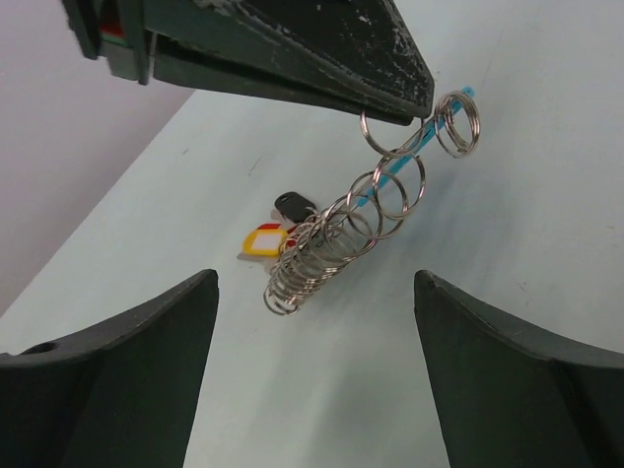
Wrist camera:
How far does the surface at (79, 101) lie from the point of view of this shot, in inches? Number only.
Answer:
20.5
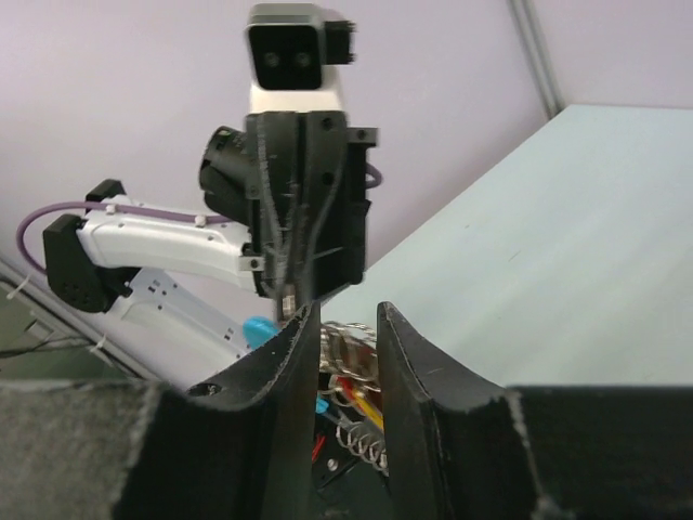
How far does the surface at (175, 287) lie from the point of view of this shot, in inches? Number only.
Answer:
20.0
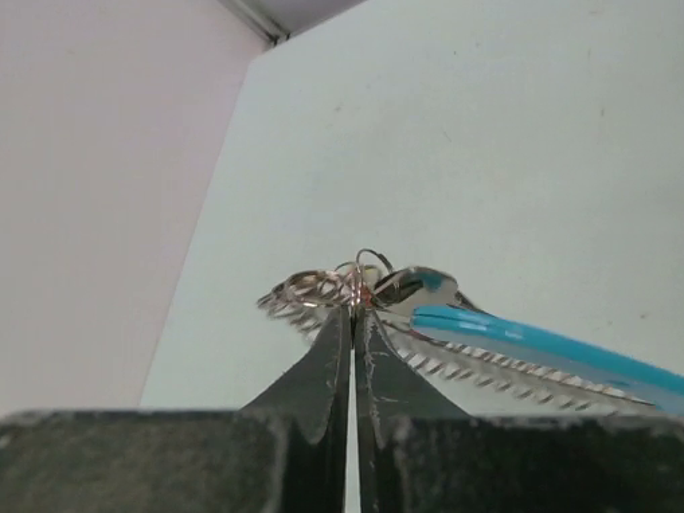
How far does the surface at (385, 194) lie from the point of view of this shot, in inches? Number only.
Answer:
20.2
